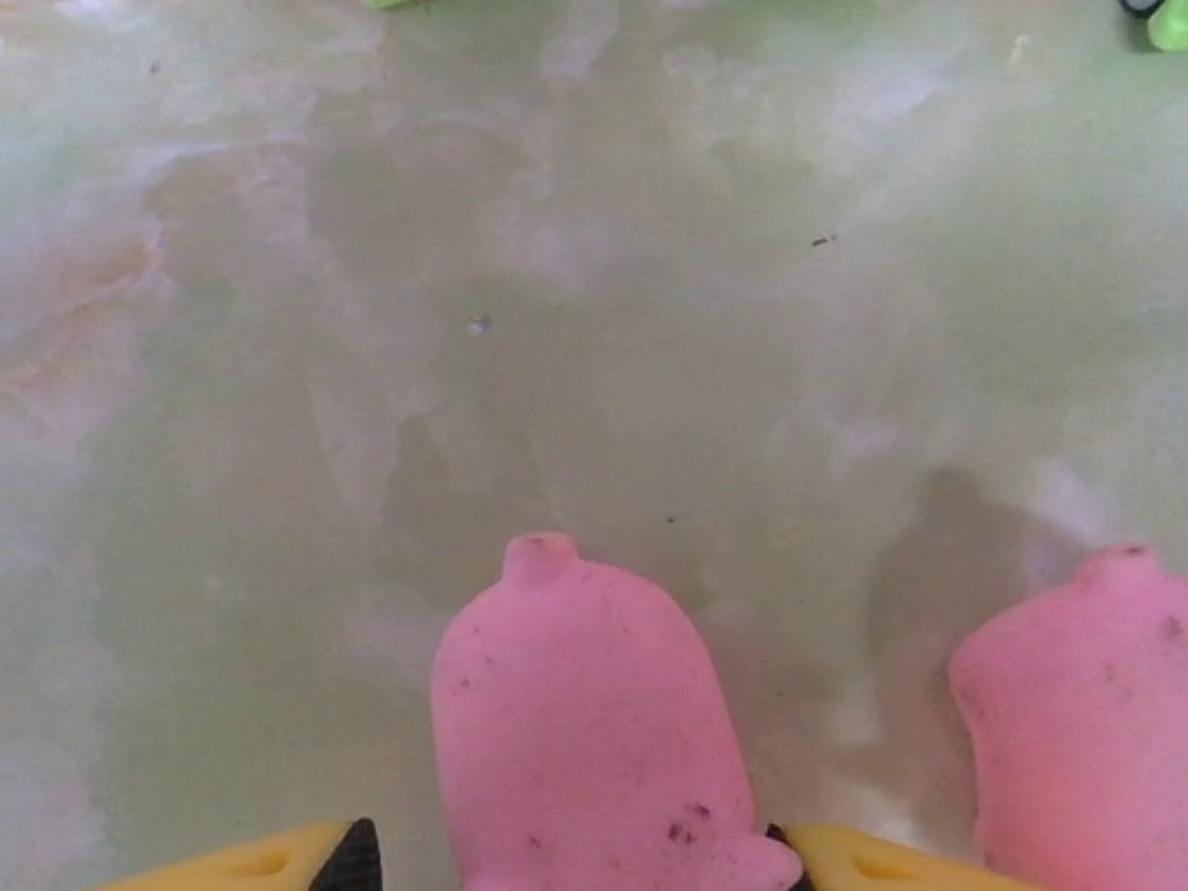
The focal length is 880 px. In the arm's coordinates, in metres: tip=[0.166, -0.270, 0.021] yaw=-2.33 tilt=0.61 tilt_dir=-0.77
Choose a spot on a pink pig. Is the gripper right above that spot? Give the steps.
Pink pig: pixel (582, 760)
Going straight down, the gripper lands at: (569, 811)
Gap right in the picture ≈ 0.001 m
Gap up in the picture ≈ 0.008 m
Picture right, in the arm's axes = (cos(yaw), sin(yaw)) = (cos(-2.33), sin(-2.33)) = (-0.688, -0.725)
Picture up, in the arm's axes = (-sin(yaw), cos(yaw)) = (0.725, -0.688)
Move = gap right × picture right + gap up × picture up = 0.001 × (-0.688, -0.725) + 0.008 × (0.725, -0.688) = (0.005, -0.006) m
New position = tip + move = (0.166, -0.270) + (0.005, -0.006) = (0.171, -0.276) m
Distance to move = √(0.005² + (-0.006)²) = 0.008 m
Lined up (within 0.02 m)? 0.008 < 0.02, so yes
